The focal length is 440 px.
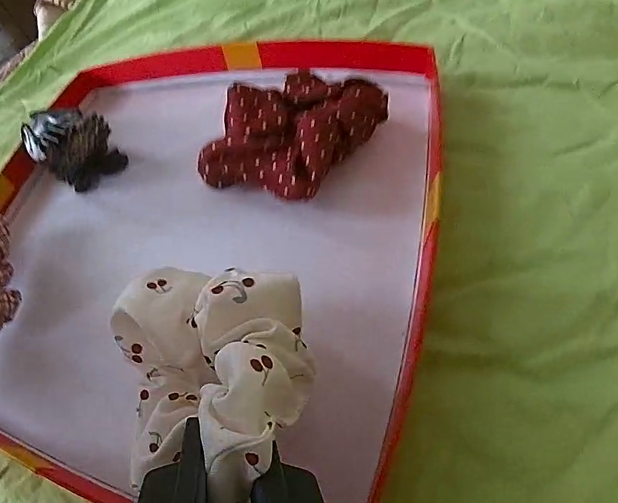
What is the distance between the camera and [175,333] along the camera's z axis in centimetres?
13.0

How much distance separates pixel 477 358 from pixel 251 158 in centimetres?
12.9

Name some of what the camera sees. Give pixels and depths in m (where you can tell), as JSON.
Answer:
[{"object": "green sheet", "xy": [586, 38]}, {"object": "shallow red-rimmed box", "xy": [432, 167], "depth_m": 0.190}, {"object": "white cherry-print scrunchie", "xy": [222, 353], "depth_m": 0.111}, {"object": "dark red dotted scrunchie", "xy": [293, 138], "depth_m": 0.198}]

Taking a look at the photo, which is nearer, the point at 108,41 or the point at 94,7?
the point at 108,41

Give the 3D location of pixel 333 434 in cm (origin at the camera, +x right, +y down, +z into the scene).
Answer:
(1.0, 6.3, 14.5)

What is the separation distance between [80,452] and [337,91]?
207mm

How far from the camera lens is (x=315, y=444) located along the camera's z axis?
14.4 centimetres

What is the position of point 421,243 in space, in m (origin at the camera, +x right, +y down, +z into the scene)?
(0.049, -0.004, 0.186)

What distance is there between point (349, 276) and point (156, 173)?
0.131 m

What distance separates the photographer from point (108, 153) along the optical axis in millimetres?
248

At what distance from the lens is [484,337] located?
0.521 feet

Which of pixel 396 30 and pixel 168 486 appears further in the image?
pixel 396 30

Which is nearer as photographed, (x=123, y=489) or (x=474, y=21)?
(x=123, y=489)

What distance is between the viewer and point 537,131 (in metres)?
0.218

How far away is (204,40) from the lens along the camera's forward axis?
13.42 inches

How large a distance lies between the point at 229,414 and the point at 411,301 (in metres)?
0.098

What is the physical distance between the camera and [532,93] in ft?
0.775

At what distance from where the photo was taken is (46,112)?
0.247 metres
